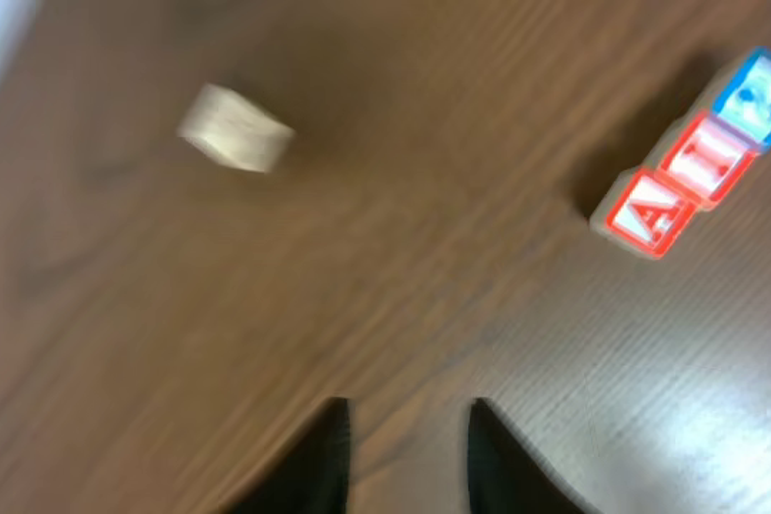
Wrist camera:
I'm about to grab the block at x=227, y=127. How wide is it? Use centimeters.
3.4
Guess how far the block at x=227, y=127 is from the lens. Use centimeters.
23.4
